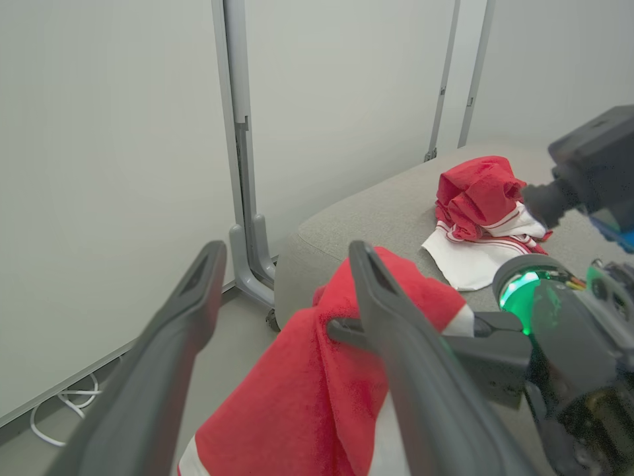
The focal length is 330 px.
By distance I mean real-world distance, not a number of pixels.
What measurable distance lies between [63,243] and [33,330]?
166 mm

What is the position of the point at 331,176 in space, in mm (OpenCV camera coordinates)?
(47, -203, 1054)

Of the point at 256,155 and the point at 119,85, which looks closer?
the point at 119,85

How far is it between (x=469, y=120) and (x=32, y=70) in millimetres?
1498

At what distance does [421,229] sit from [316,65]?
1.803 feet

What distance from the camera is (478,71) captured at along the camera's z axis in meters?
1.314

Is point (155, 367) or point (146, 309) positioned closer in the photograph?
point (155, 367)

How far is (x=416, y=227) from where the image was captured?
0.551 m

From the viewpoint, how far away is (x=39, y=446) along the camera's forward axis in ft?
1.839

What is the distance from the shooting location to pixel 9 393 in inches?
20.71

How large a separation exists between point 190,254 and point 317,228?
33.5cm

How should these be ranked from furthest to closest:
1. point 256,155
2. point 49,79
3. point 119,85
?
point 256,155 → point 119,85 → point 49,79

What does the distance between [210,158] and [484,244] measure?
55.7 centimetres

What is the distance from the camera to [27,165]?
0.447 m

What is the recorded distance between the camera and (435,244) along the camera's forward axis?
0.485 metres

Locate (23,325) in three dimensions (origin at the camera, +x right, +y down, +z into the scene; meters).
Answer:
(-0.506, 0.152, 0.512)

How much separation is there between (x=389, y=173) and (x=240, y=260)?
2.537ft

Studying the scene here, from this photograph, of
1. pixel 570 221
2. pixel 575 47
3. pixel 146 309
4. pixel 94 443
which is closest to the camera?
pixel 94 443

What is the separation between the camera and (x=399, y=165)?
4.528ft

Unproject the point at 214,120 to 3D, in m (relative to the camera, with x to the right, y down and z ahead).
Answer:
(-0.219, -0.253, 0.671)

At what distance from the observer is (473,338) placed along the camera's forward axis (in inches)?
5.37

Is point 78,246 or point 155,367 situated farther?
point 78,246

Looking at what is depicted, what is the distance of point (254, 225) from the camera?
866 millimetres
